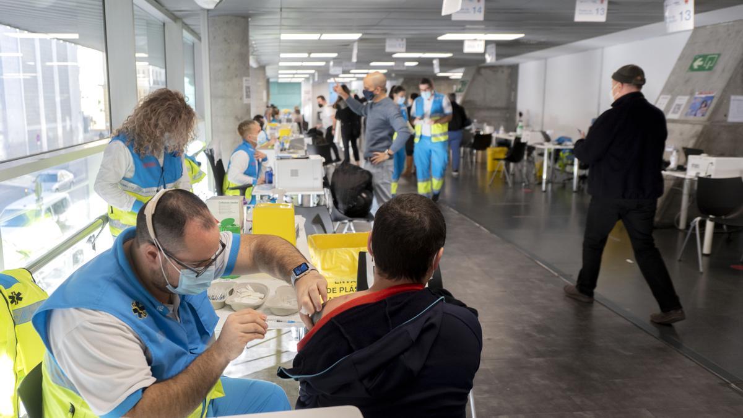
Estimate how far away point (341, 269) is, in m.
2.635
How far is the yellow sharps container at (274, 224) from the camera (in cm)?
292.6
